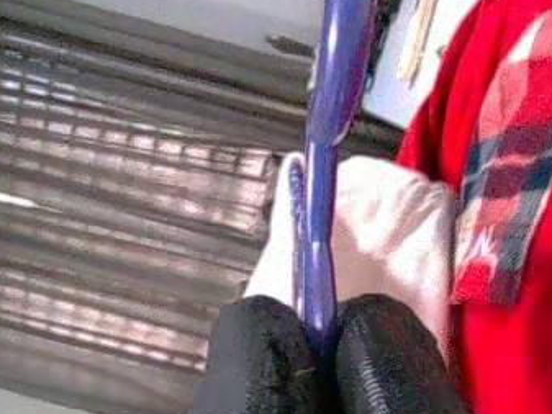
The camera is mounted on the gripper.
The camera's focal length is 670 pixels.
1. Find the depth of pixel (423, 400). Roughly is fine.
7 centimetres
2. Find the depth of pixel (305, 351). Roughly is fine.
8 centimetres
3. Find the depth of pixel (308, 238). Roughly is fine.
9 centimetres
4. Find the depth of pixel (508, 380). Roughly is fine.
17 centimetres
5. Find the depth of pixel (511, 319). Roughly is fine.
17 centimetres
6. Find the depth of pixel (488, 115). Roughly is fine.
23 centimetres
